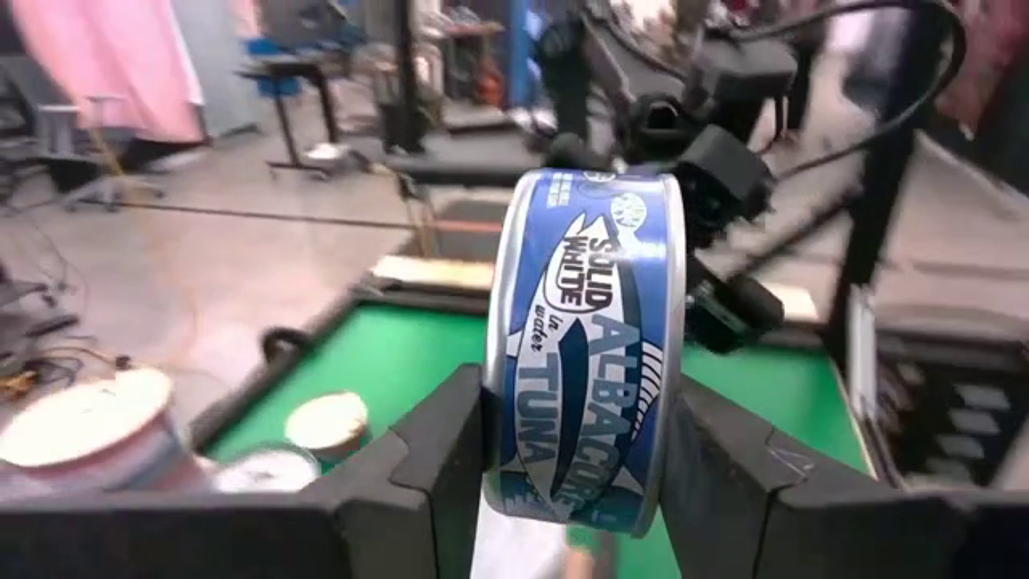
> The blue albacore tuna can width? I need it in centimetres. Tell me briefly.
Around 3.3 cm across.
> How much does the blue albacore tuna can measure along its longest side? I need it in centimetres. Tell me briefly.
Looks like 6.7 cm.
